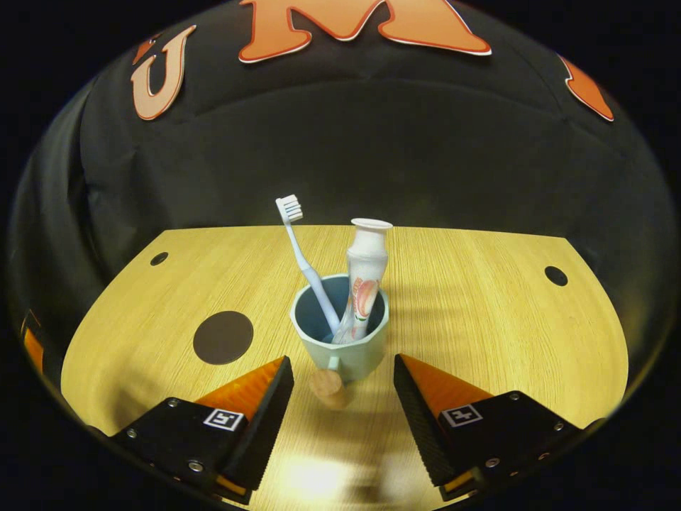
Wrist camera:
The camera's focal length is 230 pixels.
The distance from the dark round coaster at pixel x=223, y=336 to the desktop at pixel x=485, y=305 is 0.33 m.
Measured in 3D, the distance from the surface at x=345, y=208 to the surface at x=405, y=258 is 0.14 m.
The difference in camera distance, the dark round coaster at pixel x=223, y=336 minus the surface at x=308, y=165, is -0.10 m.
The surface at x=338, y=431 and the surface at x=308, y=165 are 0.39 m apart.
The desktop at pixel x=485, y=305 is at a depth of 0.24 m.
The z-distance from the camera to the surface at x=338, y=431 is 0.14 m.
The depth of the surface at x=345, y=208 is 0.39 m.
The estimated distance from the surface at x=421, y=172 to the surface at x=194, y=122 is 0.41 m.
